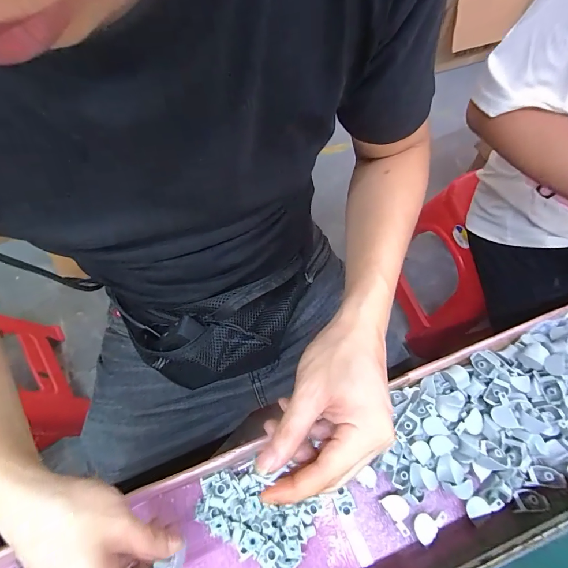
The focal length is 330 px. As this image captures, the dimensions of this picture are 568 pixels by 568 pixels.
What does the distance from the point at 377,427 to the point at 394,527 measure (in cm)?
20.7

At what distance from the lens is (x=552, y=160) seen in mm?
408

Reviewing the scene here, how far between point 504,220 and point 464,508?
0.444 metres

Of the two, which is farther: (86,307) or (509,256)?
(86,307)

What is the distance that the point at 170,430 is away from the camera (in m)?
0.456

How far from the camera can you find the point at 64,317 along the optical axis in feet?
3.745

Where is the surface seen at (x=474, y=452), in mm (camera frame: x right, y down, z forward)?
(193, 171, 339)

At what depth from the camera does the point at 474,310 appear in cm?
73.9

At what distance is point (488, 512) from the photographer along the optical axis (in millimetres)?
327

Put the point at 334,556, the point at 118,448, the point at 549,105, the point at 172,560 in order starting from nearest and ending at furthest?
the point at 172,560, the point at 334,556, the point at 549,105, the point at 118,448

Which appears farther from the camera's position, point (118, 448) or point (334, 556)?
point (118, 448)

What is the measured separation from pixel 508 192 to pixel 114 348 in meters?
0.666

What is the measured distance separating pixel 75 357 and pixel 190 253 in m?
0.993

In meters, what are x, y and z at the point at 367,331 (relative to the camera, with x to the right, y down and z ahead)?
(0.066, 0.037, 0.262)

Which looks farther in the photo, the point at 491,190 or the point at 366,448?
the point at 491,190

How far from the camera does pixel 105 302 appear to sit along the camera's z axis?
3.873ft

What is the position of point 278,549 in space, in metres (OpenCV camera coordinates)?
(-0.005, 0.259, 0.327)

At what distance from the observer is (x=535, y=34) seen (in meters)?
0.350

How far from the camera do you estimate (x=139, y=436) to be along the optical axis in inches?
17.71

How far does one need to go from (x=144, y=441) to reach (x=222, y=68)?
451mm

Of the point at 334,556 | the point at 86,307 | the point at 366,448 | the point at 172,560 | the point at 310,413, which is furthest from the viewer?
the point at 86,307

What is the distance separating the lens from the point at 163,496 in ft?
1.187

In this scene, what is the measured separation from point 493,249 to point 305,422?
0.544 meters
